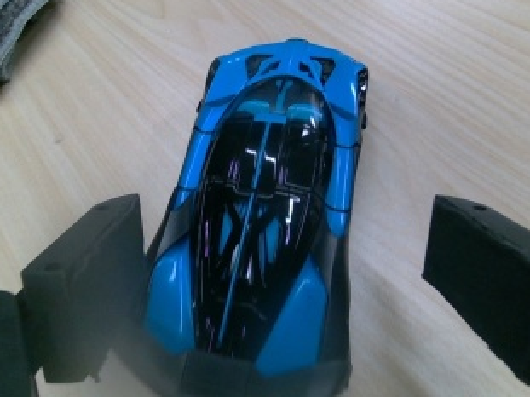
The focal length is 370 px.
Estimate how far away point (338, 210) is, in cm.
12.0
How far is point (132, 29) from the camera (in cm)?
21.6
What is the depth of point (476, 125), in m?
0.157
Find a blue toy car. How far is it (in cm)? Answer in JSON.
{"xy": [242, 326], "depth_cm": 10.5}
